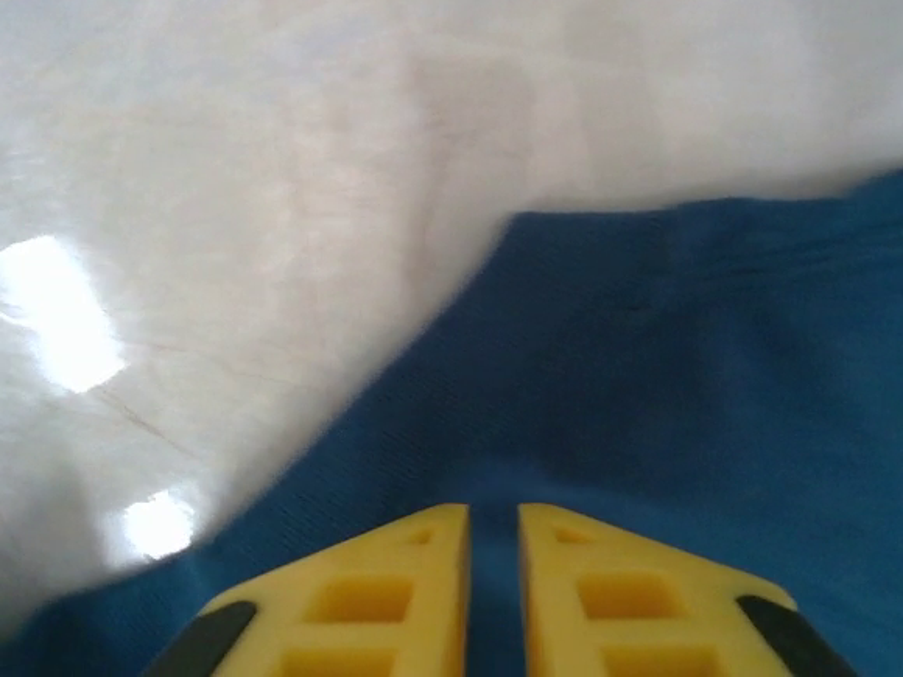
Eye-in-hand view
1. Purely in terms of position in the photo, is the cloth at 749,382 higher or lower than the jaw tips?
In the photo, the cloth at 749,382 appears higher than the jaw tips.
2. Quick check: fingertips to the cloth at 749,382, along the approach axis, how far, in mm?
The cloth at 749,382 is 19 millimetres ahead.
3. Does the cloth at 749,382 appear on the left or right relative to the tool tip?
Right, no doubt.
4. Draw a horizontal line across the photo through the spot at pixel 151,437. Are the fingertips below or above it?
The fingertips appear below the spot at pixel 151,437 in the photo.
